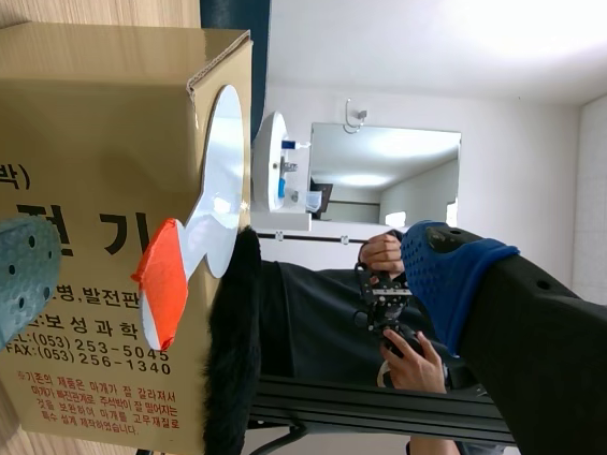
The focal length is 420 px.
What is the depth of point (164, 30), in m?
0.18
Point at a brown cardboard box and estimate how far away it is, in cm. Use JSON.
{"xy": [81, 119], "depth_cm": 11.7}
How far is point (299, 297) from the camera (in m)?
1.11
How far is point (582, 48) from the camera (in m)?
1.86
